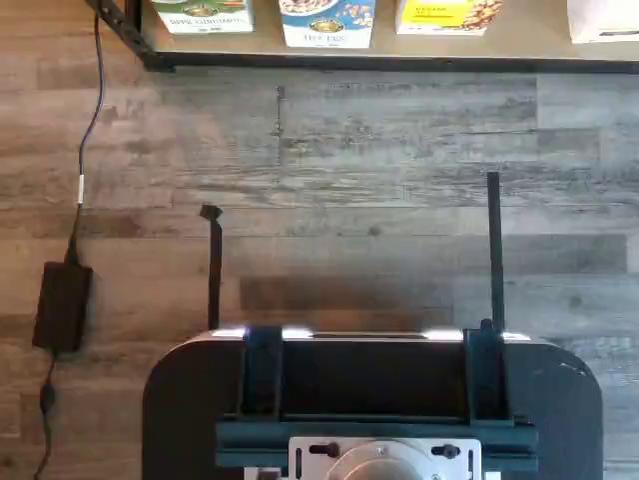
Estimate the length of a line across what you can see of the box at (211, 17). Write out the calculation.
Real size: about 12.9 cm
Endpoints: (160, 17), (252, 17)
Size in the image = 252 - 160 = 92 px
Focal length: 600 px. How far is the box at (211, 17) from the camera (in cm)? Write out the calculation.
Distance = focal length * real size / size in the image = 600 * 12.9 / 92 = 84.1 cm
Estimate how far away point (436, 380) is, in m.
0.66
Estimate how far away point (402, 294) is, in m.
0.99
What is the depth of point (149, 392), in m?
0.67
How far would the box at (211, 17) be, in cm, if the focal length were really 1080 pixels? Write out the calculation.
Distance = focal length * real size / size in the image = 1080 * 12.9 / 92 = 151.4 cm
